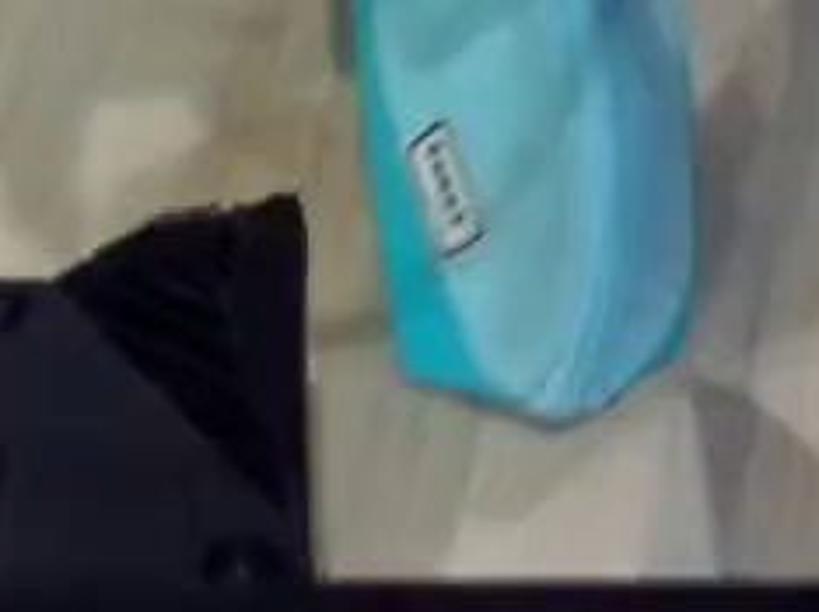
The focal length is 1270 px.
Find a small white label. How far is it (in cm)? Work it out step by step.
Position in the image: (435, 159)
Opposite edges: (425, 130), (465, 249)
Apparent span = sqrt((465 - 425)**2 + (249 - 130)**2) = 126 px
Physical span ~ 3.2 cm
Depth = focal length * physical span / apparent span = 1270 * 3.2 / 126 = 32.3 cm
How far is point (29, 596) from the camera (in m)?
0.103
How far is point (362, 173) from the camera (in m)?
0.371
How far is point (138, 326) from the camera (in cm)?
13.8
